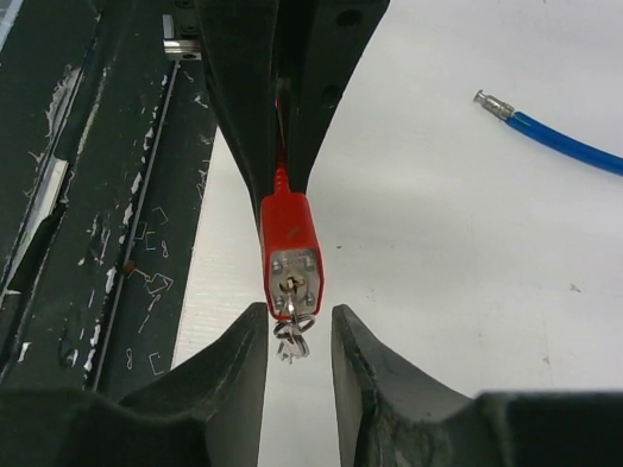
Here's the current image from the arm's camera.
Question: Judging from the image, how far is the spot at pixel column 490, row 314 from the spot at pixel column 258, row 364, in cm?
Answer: 23.3

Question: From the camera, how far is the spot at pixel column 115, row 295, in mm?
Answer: 288

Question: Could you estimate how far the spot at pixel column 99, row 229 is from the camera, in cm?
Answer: 29.4

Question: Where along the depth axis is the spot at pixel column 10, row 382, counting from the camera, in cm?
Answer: 24.6

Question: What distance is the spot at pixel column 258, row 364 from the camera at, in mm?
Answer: 120

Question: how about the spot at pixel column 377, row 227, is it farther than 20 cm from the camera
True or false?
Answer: True.

